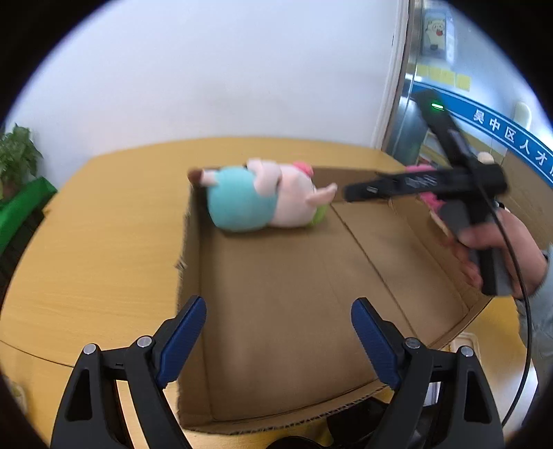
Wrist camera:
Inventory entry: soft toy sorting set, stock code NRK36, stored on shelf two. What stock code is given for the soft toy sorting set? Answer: The stock code is NRK36.
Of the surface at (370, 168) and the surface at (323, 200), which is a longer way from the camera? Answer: surface at (370, 168)
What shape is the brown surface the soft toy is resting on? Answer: Roughly rectangular with rounded corners
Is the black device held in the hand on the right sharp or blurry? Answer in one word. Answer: Blurry
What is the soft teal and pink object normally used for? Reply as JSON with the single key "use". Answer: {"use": "playing with or cuddling, as a soft toy"}
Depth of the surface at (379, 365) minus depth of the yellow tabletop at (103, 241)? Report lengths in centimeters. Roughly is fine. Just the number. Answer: -21
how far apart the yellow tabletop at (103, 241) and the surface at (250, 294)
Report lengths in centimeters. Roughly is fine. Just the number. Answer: 28
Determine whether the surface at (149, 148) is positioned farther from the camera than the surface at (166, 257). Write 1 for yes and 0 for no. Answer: 1
